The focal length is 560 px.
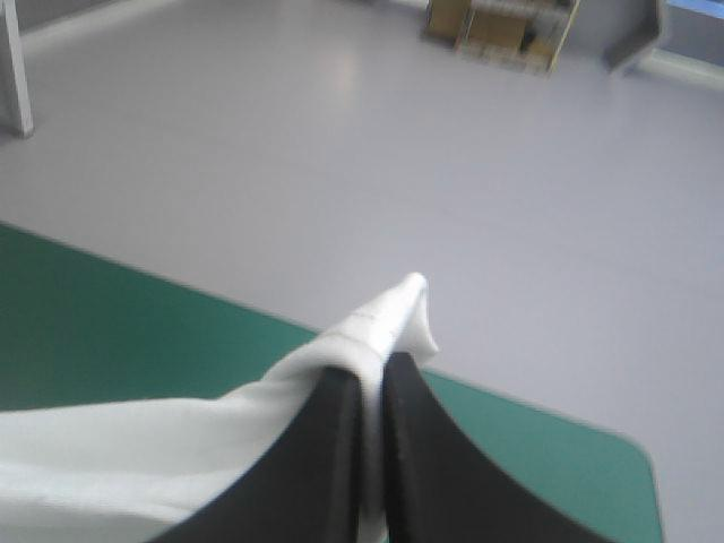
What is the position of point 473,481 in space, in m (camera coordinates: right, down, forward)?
(0.015, 0.030, 0.073)

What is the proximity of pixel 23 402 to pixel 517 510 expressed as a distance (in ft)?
2.04

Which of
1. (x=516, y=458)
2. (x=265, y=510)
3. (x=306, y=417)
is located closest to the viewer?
(x=265, y=510)

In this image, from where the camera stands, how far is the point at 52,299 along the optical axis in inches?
26.56

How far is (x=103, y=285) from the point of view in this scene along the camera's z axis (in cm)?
70.8

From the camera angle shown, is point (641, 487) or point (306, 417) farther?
point (641, 487)

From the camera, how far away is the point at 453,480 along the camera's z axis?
72 millimetres

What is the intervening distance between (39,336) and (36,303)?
5.4 cm

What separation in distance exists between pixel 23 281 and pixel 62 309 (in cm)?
7.2

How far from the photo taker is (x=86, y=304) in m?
0.68

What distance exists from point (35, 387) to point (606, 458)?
2.047 ft

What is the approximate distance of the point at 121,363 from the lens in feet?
2.04

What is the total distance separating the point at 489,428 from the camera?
0.65 meters

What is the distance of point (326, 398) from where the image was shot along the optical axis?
9.6 centimetres

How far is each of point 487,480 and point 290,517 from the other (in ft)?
0.09

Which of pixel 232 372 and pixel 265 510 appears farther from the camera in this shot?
pixel 232 372

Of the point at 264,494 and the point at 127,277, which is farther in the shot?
the point at 127,277

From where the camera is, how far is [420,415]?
91mm

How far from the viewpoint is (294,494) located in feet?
0.23

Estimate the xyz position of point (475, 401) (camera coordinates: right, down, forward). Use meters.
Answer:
(0.138, 0.187, 0.674)

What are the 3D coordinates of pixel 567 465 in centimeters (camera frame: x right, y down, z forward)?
(22.9, 24.5, 62.6)

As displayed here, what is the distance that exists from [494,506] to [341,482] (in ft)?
0.06

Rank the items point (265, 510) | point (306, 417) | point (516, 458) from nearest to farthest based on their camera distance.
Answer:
1. point (265, 510)
2. point (306, 417)
3. point (516, 458)
